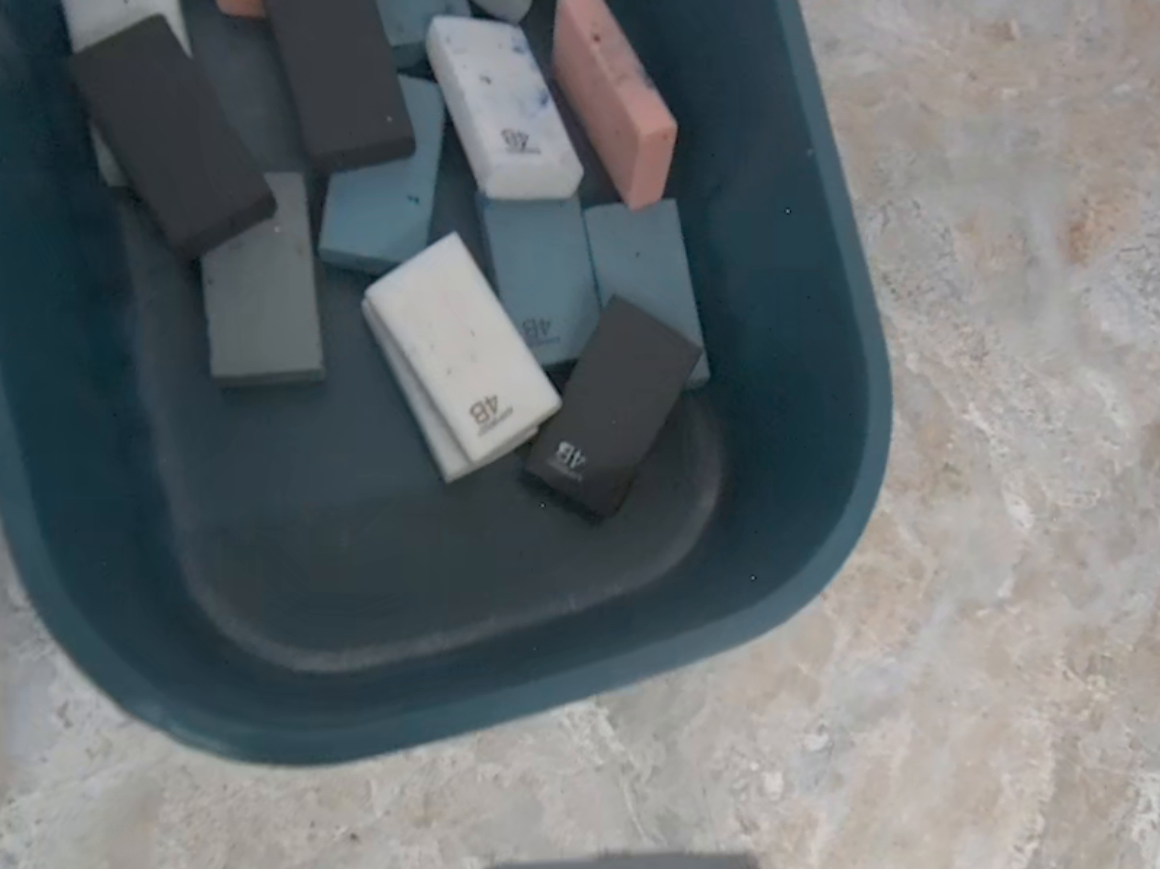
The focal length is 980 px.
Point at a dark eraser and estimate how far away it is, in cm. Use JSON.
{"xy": [193, 174], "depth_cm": 21.1}
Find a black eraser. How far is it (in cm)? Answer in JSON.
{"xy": [591, 446], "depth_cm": 23.2}
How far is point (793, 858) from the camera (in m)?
0.251
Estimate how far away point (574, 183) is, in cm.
23.5
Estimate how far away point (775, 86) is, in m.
0.205
